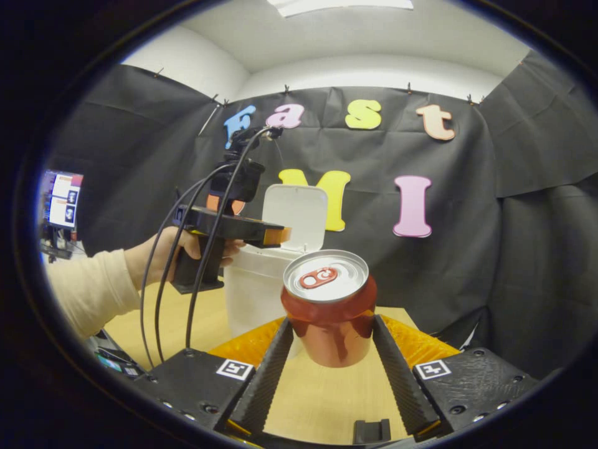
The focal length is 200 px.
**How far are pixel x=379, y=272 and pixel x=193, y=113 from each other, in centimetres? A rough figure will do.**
161 cm.

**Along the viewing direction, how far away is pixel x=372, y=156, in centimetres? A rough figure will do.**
84 cm.

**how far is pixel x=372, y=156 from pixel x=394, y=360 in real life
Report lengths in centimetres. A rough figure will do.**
94 cm.

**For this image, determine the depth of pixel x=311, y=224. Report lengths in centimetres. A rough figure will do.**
55 cm.

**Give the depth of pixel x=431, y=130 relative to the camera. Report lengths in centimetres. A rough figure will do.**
71 cm.

